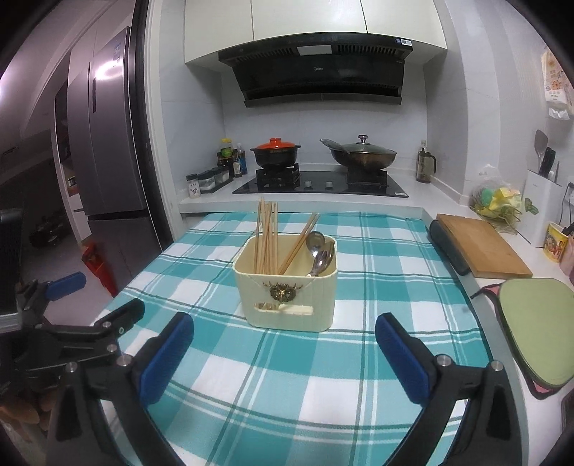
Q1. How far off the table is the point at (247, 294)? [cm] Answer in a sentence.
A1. Measured up from the table, the point at (247, 294) is at 7.9 cm.

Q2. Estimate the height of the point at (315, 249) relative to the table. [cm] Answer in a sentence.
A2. Measured up from the table, the point at (315, 249) is at 10.1 cm.

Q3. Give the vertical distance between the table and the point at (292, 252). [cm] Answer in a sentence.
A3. Measured up from the table, the point at (292, 252) is at 9.7 cm.

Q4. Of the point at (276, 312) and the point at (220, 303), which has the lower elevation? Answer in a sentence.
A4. The one that's lower is the point at (220, 303).

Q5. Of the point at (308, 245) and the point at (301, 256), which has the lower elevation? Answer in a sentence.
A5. Of the point at (308, 245) and the point at (301, 256), the point at (301, 256) is lower.

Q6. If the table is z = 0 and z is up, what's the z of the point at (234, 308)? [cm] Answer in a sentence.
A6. Relative to the table, the height of the point at (234, 308) is 0.0 cm.

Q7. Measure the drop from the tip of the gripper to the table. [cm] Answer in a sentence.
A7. The tool tip's height over the table is 21.3 cm.

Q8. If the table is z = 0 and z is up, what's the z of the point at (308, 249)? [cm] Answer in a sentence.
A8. Measured up from the table, the point at (308, 249) is at 9.7 cm.

